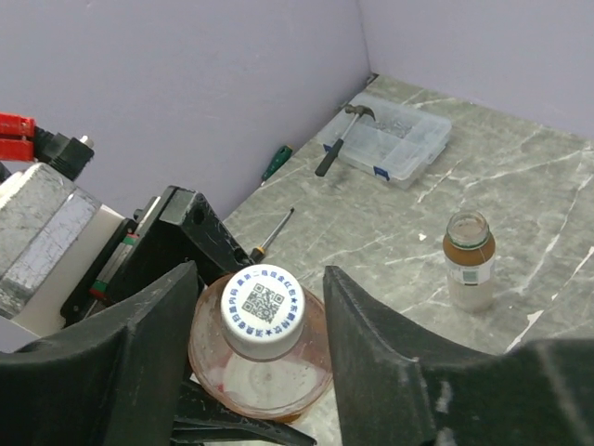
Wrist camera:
Estimate the camera's range to the point at (379,166).
67.3 centimeters
Need to know the nearer one: the point at (329,172) or the point at (380,356).
The point at (380,356)
Need to know the nearer one: the point at (444,51) or the point at (5,218).
The point at (5,218)
What depth would a depth sensor at the camera report for the point at (163,176)?
68.9 centimeters
I want to know how far the point at (165,376) is from the camera.
10.5 centimeters
